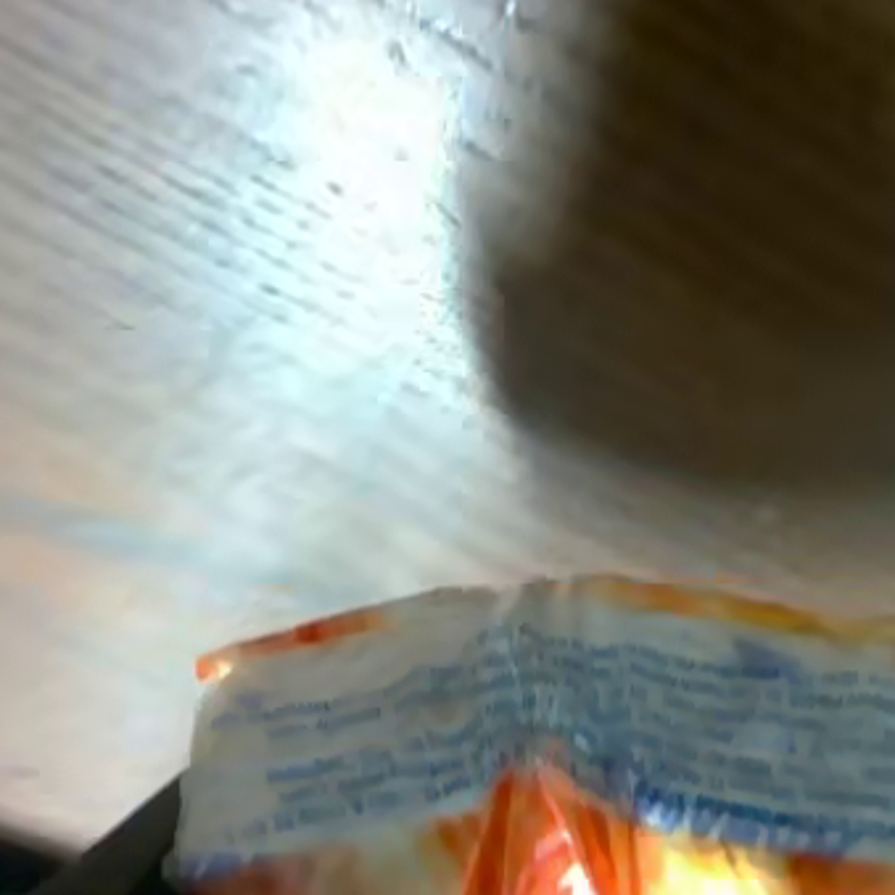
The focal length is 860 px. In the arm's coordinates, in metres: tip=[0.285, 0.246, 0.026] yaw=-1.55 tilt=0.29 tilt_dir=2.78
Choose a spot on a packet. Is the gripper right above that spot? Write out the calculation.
Packet: pixel (595, 756)
Spot straight below the gripper: (569, 529)
Gap right in the image ≈ 0.006 m
Gap up in the image ≈ 0.029 m (measured parallel to the ground, though from here the point appears below the landing spot)
Image right, in the arm's axes = (cos(yaw), sin(yaw)) = (cos(-1.55), sin(-1.55)) = (0.021, -1.000)
Image up, in the arm's axes = (-sin(yaw), cos(yaw)) = (1.000, 0.021)
Move = gap right × image right + gap up × image up = 0.006 × (0.021, -1.000) + 0.029 × (1.000, 0.021) = (0.029, -0.005) m
New position = tip + move = (0.285, 0.246) + (0.029, -0.005) = (0.314, 0.241) m
Length of the move = √(0.029² + (-0.005)²) = 0.029 m
Lined up (within 0.02 m)? 0.029 ≥ 0.02, so no
